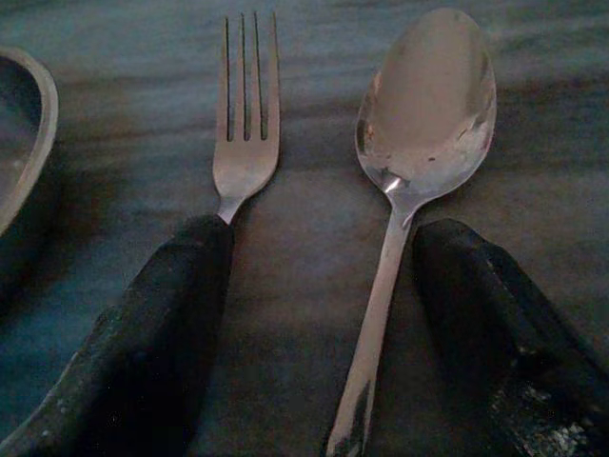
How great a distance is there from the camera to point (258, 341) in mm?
92

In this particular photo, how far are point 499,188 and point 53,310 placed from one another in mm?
126

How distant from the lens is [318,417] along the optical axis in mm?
81

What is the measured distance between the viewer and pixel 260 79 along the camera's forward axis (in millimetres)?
140

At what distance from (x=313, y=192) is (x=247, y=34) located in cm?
8.7

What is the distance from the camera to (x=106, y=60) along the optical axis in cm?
16.7

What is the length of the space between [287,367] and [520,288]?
5.2cm

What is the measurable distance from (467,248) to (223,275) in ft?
0.183

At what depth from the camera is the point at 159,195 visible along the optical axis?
119 millimetres

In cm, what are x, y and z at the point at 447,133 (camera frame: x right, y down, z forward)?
(4.1, -2.5, 10.6)

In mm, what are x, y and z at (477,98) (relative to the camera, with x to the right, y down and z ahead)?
(46, -33, 100)

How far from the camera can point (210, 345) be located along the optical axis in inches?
3.15

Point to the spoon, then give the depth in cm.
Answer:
(419, 123), 10.6 cm

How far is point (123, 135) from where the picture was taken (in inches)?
5.37

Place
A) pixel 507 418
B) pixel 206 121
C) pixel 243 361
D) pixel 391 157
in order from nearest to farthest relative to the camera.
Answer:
pixel 507 418
pixel 243 361
pixel 391 157
pixel 206 121

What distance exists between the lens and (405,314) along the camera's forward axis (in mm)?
93

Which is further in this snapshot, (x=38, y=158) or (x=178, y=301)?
(x=38, y=158)

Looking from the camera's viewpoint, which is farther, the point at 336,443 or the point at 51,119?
the point at 51,119
